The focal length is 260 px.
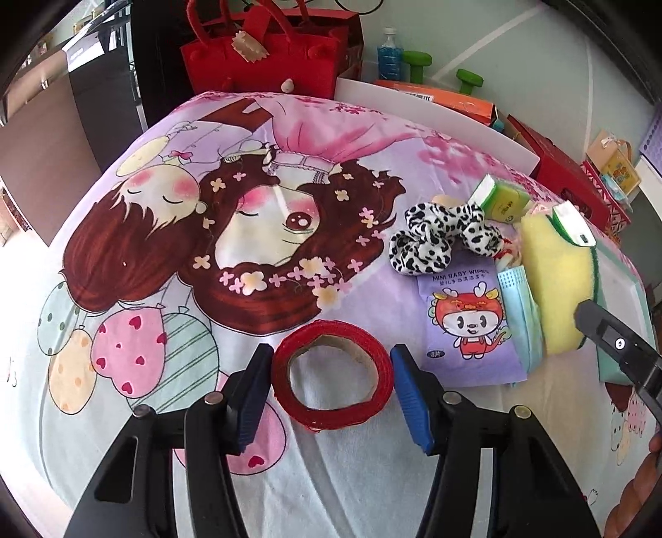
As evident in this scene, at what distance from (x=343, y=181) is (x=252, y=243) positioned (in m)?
0.105

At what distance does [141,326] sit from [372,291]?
15.4cm

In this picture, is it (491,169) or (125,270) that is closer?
(125,270)

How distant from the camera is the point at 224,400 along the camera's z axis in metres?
0.076

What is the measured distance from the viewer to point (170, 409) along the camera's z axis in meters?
0.111

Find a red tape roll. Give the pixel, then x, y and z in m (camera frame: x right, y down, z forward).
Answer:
[331, 375], at (0.001, 0.050, 0.136)

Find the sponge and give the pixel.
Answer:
(557,290)

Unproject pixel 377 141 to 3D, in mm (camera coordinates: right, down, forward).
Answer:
(57, -174, 270)

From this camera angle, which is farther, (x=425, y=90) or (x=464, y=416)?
(x=425, y=90)

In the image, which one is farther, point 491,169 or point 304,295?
point 491,169

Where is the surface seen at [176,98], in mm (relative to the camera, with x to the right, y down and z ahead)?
(-327, -396, 357)

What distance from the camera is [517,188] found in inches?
7.91

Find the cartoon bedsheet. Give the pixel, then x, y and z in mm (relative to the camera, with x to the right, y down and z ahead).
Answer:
[186,232], at (-107, -39, 167)

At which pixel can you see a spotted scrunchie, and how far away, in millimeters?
(439,238), 139 millimeters

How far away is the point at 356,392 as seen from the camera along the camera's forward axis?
132 mm

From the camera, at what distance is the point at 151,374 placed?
11.8cm

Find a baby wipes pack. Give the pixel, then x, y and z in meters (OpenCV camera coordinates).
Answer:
(468,323), at (0.077, 0.021, 0.125)

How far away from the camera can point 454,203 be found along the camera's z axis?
0.661 feet

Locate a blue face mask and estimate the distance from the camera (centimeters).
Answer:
(521, 315), 13.1 centimeters

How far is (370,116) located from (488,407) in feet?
1.250

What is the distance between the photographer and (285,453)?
0.112 meters

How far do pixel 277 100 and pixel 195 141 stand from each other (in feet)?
0.569

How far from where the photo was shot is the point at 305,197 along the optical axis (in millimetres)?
200
